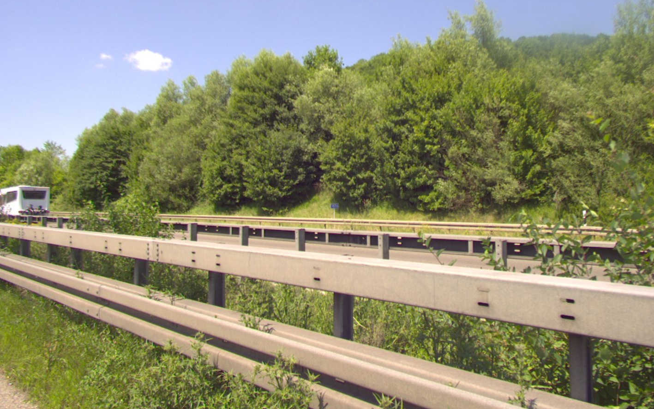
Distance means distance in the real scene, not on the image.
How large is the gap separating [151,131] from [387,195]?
1451 inches

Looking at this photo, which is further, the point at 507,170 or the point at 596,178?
the point at 507,170

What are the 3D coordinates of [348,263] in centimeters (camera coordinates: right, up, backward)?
(58, -149, -1203)

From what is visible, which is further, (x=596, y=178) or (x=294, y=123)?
(x=294, y=123)

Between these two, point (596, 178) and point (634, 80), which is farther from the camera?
point (634, 80)

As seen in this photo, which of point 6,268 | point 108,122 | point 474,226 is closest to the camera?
point 6,268

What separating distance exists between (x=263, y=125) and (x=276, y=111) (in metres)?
1.60

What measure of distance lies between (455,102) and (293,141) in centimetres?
1400

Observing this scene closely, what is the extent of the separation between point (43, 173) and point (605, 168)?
82.4 metres

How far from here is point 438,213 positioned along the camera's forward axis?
26585 mm

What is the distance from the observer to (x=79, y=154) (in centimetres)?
7303

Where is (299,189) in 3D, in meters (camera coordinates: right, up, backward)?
(-2.13, 1.19, -36.72)

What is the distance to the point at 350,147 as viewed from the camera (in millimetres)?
30725

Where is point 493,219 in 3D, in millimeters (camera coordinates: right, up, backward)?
(8679, -765, -23588)

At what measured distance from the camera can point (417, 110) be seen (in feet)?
97.8

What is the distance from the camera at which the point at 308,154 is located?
3785 cm

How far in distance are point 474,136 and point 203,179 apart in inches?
1153

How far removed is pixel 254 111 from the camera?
38.4 metres

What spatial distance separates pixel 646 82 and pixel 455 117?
9786 millimetres

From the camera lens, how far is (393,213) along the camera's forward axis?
2860 cm

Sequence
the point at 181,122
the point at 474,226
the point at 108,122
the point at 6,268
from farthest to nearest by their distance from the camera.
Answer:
the point at 108,122
the point at 181,122
the point at 474,226
the point at 6,268

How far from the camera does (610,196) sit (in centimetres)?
1983

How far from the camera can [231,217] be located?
39288 mm
